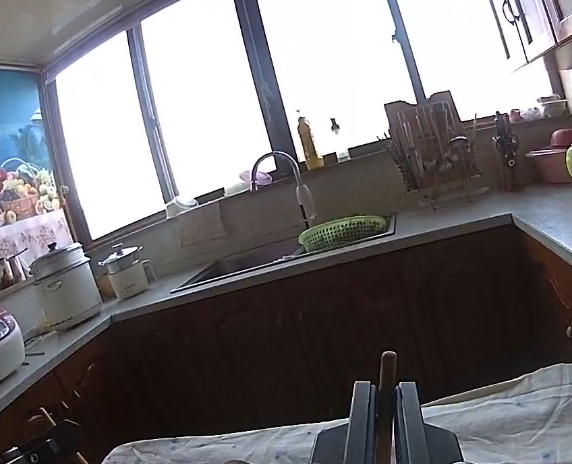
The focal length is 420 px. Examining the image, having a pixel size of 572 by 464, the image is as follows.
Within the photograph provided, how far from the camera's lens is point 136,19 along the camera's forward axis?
6.421ft

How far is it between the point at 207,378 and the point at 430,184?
1043 millimetres

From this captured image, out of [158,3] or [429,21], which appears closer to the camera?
[429,21]

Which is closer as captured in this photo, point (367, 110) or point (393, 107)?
point (393, 107)

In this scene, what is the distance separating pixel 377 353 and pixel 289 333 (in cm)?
27.9

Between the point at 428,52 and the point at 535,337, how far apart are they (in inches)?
51.47

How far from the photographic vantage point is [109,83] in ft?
6.858

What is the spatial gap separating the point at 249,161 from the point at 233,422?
1.164 metres

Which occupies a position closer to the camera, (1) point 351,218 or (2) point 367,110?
(1) point 351,218

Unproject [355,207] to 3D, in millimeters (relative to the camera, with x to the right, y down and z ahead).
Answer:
(272, -100, 1639)

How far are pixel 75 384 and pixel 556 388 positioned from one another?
4.373ft

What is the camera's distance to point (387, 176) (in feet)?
5.209

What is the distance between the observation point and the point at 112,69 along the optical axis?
6.794ft

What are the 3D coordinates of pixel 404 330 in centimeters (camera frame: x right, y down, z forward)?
(34.6, 29.2, 116.9)

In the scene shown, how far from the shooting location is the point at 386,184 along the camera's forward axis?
1.593 metres

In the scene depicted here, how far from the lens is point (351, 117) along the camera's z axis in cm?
179.3

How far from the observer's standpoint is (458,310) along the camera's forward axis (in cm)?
111.0

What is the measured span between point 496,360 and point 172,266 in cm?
147.2

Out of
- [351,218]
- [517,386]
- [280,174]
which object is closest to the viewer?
[517,386]

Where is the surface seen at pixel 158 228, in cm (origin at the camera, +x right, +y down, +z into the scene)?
(-62.0, -2.9, 194.7)

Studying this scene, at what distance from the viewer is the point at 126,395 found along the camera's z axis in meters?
1.374

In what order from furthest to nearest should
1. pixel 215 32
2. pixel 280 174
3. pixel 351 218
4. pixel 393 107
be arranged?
pixel 215 32, pixel 280 174, pixel 393 107, pixel 351 218

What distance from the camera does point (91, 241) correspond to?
2.272 m
